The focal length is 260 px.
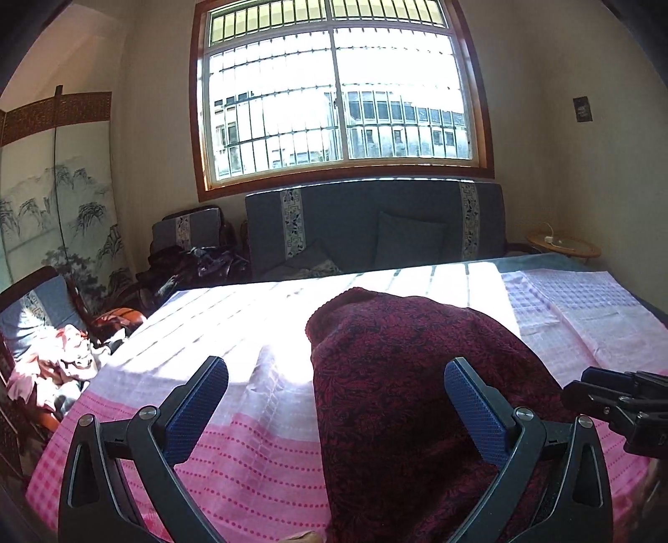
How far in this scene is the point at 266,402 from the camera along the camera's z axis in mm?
263

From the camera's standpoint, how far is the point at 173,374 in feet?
1.070

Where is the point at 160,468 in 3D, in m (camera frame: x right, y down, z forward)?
(-0.043, 0.045, 0.039)

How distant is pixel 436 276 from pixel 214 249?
99.0 centimetres

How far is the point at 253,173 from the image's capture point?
1.599m

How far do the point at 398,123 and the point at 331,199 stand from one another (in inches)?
31.75

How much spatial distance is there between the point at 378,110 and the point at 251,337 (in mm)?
1685

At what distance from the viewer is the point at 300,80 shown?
138.5 cm

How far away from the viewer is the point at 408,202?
1.299 meters

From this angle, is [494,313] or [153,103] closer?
[494,313]

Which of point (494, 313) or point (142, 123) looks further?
point (142, 123)

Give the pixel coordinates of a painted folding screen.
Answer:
(54,208)

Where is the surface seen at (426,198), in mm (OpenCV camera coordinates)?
(496, -461, 1288)

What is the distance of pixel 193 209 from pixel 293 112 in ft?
3.110

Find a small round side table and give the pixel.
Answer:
(563, 247)

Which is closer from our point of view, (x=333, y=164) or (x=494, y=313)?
(x=494, y=313)

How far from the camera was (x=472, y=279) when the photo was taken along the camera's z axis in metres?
0.541

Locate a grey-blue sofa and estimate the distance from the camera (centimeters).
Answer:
(375, 225), 132.7 centimeters

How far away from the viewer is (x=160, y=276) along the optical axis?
3.769 feet

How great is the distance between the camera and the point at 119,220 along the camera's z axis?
132.2cm
